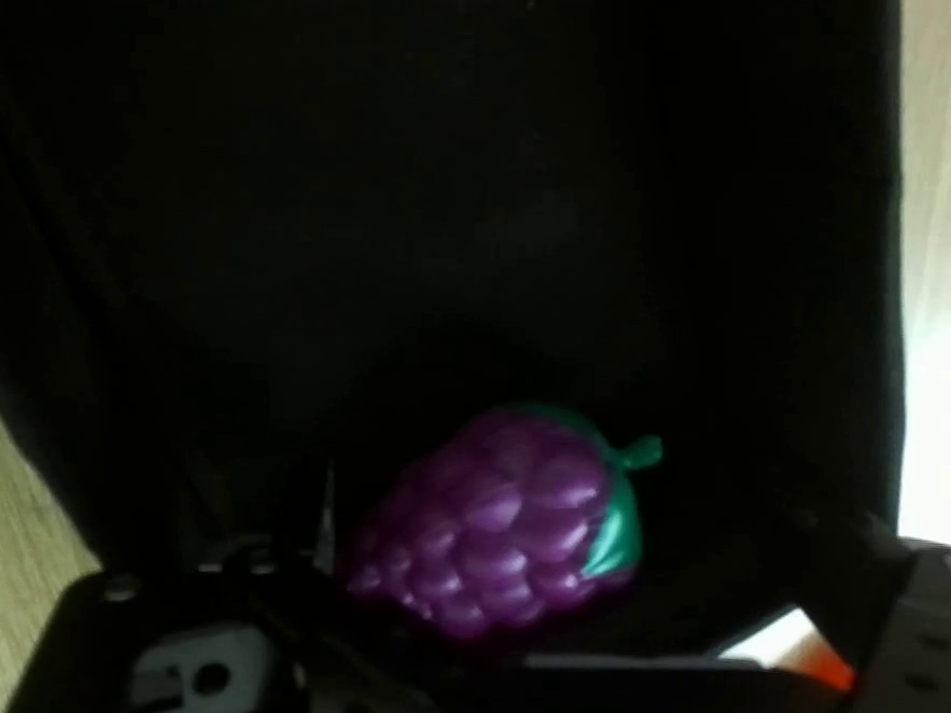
For a two-finger grasp, how wide is the purple toy fruit (cm)? A rough figure will do. Return JSON.
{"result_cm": 6}
Find the distance between the purple toy fruit and the camera. Report lengths in cm. A rough figure will do. Return JSON.
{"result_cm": 17}
